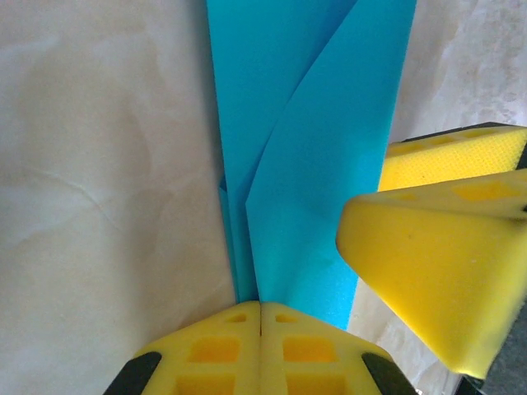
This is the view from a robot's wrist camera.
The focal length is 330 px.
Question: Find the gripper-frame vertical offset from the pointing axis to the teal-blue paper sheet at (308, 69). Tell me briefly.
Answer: Shift 6.5 centimeters up.

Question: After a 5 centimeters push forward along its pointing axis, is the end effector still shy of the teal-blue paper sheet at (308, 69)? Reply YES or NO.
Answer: NO.

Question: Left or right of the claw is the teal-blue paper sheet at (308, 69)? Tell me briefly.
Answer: Right, as far as I can tell.

